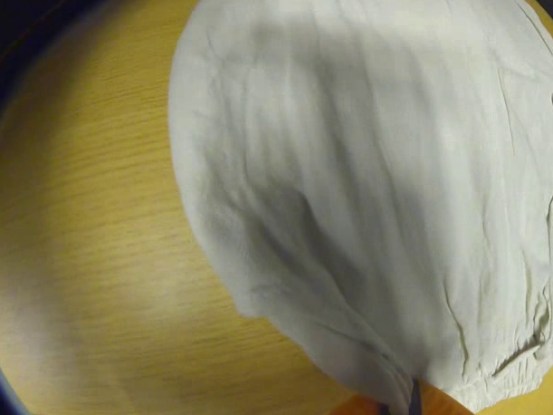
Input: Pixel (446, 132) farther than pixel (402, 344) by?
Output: Roughly 0.8 inches.
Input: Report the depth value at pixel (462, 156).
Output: Roughly 5.1 inches.
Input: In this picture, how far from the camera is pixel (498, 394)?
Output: Roughly 4.4 inches.
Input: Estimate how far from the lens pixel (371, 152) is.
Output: Roughly 4.8 inches.
